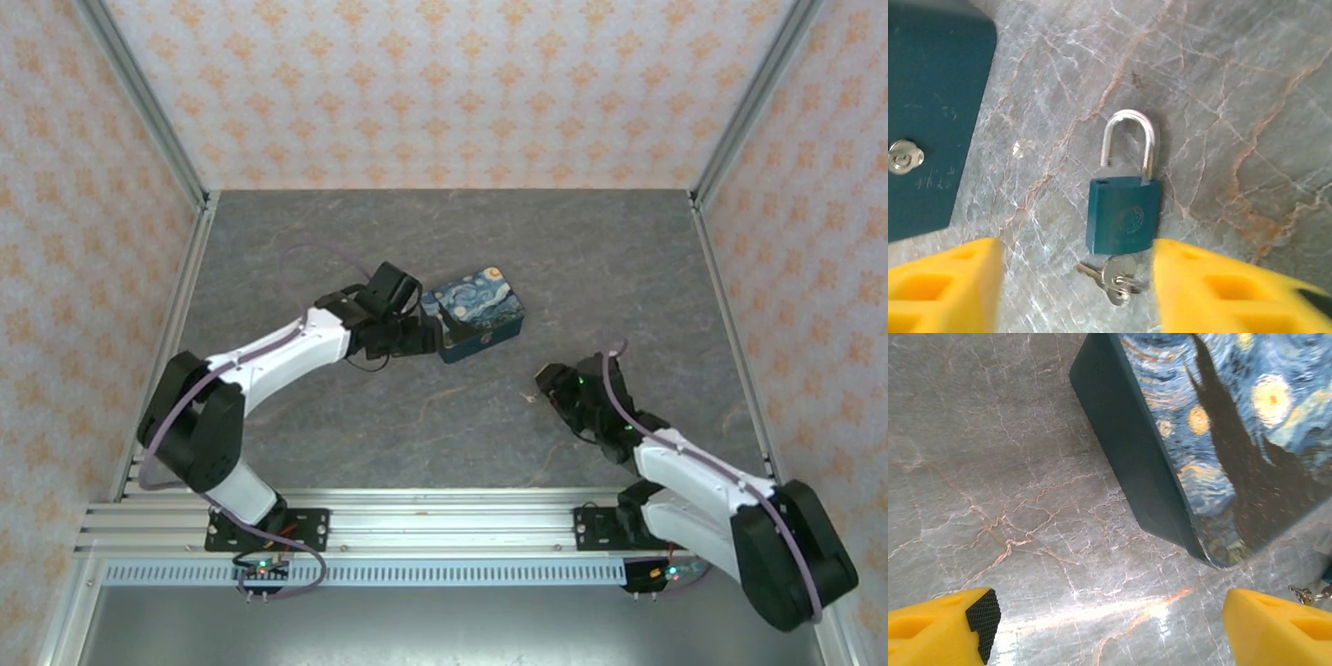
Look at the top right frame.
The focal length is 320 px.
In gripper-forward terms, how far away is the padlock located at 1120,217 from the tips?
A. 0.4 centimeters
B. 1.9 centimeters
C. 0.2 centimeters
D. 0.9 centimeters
B
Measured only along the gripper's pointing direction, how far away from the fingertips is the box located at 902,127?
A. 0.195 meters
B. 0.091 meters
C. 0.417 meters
B
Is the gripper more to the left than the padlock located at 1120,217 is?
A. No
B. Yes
B
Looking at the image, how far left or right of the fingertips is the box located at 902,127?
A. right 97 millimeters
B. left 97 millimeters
B
